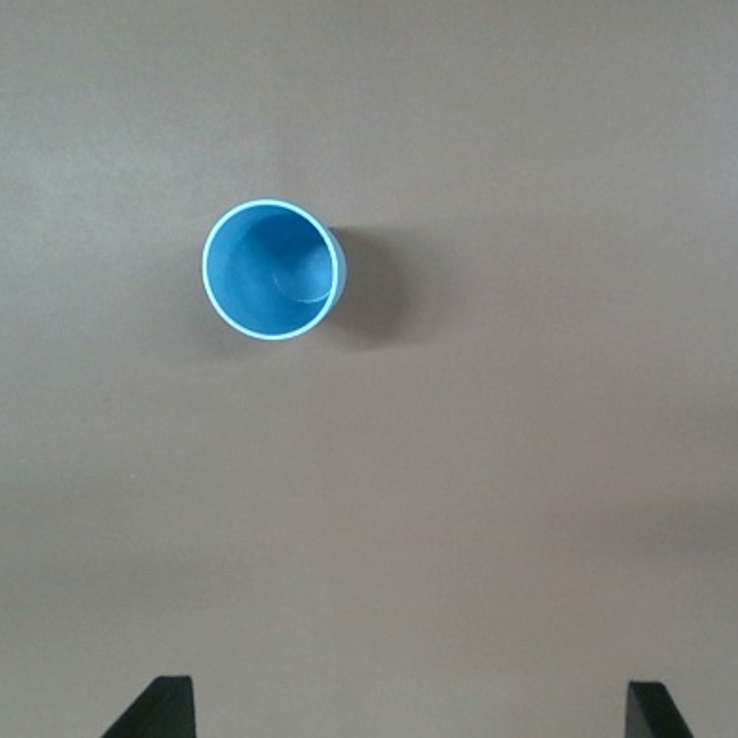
To aim the arm at the cup seen at [274, 260], jog it one hundred twenty millimetres left and one hundred thirty-six millimetres up.
The approach-axis offset between the TCP and the cup seen at [274, 260] is three hundred sixty-nine millimetres.
